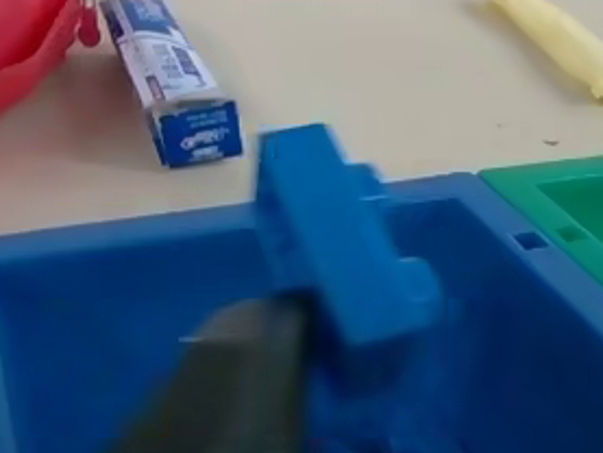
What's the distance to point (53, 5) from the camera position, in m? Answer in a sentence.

Relative to the camera, point (53, 5) sits at a depth of 0.406 meters.

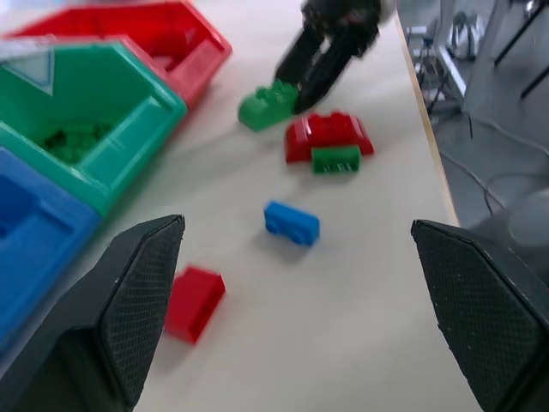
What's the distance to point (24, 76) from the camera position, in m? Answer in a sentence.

Relative to the camera, point (24, 76) sits at a depth of 0.277 meters.

